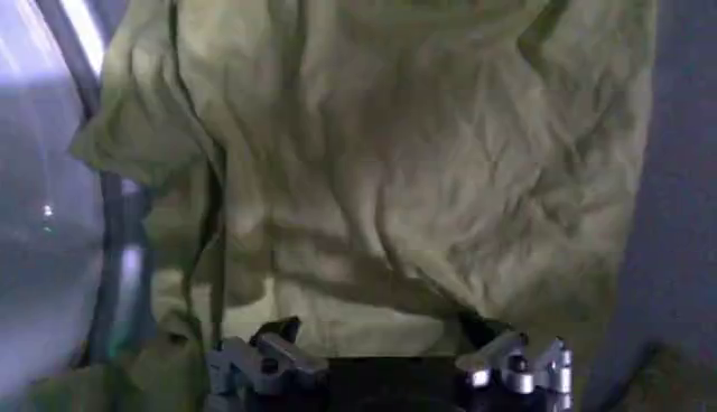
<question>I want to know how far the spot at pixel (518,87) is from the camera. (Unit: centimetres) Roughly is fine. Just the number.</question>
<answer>18</answer>
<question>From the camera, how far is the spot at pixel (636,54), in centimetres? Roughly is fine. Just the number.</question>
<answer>19</answer>
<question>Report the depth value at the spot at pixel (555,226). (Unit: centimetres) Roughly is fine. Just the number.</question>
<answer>19</answer>
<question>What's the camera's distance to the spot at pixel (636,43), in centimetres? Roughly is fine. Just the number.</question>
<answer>18</answer>
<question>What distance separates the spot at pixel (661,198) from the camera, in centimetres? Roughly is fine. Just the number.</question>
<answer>20</answer>
